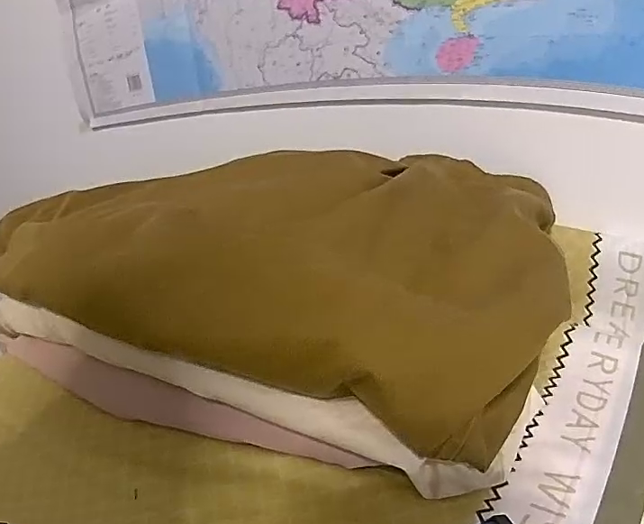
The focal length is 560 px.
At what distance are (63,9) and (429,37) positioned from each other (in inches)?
21.16

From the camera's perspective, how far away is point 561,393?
0.290m

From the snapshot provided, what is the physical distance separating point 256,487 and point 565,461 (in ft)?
0.491

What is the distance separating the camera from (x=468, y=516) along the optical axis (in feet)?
0.693

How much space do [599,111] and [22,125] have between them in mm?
861

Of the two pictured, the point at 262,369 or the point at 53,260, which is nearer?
the point at 262,369

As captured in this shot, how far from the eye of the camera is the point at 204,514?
0.229 metres

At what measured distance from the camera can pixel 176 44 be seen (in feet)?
1.926

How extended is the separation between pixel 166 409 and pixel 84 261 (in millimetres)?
101

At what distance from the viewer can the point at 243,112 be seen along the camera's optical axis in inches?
22.31

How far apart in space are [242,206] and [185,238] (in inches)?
1.76

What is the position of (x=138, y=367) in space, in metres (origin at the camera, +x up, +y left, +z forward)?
(-0.055, 0.098, 0.282)

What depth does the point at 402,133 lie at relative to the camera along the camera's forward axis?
47.4 centimetres

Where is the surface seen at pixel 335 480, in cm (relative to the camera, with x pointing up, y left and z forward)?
(-9.9, -0.8, 24.0)

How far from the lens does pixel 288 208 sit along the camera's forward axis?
28.8 centimetres

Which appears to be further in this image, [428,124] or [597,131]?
[428,124]

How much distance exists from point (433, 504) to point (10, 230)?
44.8 cm

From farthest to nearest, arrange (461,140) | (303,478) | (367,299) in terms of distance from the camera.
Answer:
(461,140)
(303,478)
(367,299)

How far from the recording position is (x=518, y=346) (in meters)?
0.195

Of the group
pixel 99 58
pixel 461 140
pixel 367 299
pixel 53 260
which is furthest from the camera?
pixel 99 58

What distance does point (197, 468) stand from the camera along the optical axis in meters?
0.261

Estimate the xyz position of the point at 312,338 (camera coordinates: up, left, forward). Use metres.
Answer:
(-0.029, 0.004, 0.210)

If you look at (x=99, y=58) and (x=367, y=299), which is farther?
(x=99, y=58)
